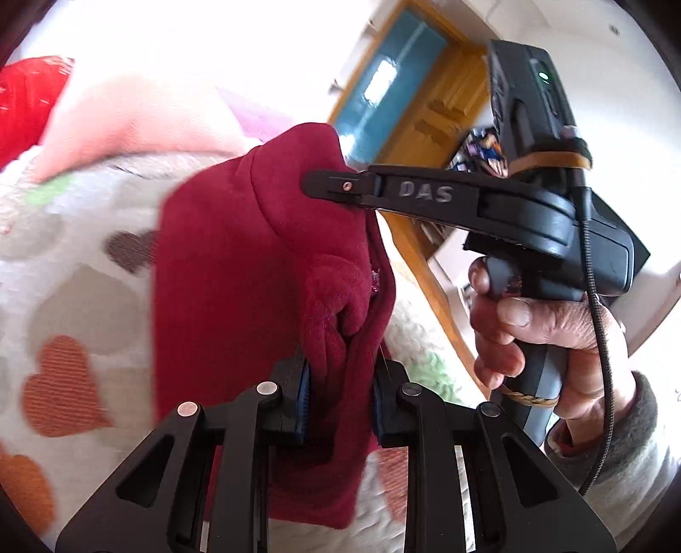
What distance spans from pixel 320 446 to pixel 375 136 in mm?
3443

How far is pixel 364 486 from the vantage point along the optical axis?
0.542 ft

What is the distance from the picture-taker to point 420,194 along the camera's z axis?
0.08 meters

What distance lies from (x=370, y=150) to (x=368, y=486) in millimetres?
3476

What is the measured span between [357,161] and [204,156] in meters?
3.07

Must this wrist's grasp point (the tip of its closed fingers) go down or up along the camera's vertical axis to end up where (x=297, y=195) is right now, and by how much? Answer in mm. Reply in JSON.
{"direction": "up", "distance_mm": 89}

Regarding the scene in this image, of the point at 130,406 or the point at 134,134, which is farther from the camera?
the point at 134,134

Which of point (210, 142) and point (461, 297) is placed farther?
point (461, 297)

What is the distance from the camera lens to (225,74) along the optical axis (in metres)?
1.27

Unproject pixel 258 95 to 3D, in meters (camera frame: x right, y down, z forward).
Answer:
(-0.558, -1.325, 1.494)

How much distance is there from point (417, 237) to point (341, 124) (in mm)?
1640

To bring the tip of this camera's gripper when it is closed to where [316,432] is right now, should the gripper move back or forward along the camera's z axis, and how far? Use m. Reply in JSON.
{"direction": "back", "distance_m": 0.040}

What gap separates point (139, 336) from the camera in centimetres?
17.6

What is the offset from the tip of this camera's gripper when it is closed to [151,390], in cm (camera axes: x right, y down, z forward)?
(-14.3, 5.2, 2.2)

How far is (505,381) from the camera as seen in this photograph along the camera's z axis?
113mm

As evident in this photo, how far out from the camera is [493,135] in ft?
5.08

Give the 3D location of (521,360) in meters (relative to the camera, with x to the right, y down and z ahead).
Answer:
(0.091, 0.040, 0.101)

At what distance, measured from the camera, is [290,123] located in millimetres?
707

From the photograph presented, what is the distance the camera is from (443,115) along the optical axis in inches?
85.17

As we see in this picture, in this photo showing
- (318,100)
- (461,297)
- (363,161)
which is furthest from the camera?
(363,161)

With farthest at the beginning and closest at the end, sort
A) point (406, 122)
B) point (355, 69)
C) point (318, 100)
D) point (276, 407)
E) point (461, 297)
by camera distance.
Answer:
point (406, 122), point (355, 69), point (318, 100), point (461, 297), point (276, 407)

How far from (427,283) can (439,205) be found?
1.69 m

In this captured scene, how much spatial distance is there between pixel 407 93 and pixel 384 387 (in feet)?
11.42

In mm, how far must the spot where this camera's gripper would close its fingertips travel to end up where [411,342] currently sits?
219

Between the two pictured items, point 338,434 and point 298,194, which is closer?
point 338,434

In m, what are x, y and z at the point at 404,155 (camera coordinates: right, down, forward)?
(0.770, -1.382, 2.642)

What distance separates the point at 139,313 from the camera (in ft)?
0.62
